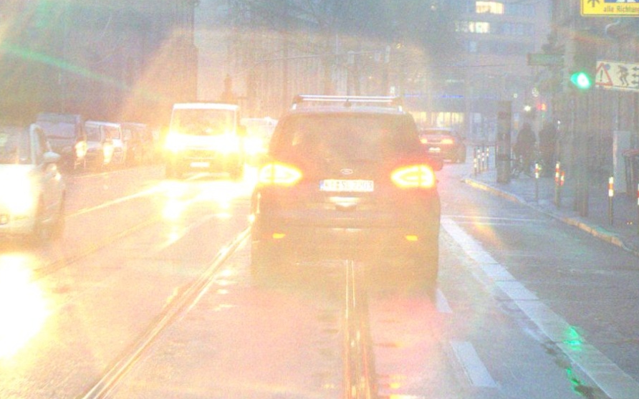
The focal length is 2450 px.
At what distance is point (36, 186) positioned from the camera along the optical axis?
28.9 m

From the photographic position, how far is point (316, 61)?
75.3ft

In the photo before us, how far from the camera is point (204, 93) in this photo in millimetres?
23033

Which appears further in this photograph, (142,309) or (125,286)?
(125,286)

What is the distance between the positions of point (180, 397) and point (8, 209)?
15497 millimetres

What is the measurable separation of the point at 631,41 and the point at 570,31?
5.74 meters

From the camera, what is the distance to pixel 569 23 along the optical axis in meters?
45.1

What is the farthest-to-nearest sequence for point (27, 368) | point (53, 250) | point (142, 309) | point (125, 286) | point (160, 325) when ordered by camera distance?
point (53, 250), point (125, 286), point (142, 309), point (160, 325), point (27, 368)

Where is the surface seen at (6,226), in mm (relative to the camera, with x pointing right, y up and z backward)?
(-3676, -306, -28905)

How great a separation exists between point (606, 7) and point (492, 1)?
6.90ft

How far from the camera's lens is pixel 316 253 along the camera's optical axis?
906 inches

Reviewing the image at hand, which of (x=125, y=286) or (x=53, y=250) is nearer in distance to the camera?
(x=125, y=286)

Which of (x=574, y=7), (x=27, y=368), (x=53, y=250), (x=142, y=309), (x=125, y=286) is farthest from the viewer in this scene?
(x=574, y=7)

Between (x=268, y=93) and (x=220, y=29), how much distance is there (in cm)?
75

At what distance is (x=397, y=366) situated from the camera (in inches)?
899

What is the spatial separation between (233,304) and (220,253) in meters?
0.51

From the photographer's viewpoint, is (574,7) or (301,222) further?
(574,7)

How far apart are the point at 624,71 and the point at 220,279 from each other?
28.9 meters

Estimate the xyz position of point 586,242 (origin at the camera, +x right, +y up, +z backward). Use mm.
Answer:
(4916, -791, -45136)

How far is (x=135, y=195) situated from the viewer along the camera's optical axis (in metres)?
29.1

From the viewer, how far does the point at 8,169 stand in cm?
2912

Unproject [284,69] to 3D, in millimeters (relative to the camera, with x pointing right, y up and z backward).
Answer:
(-324, 1208, -22952)

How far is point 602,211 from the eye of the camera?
1778 inches
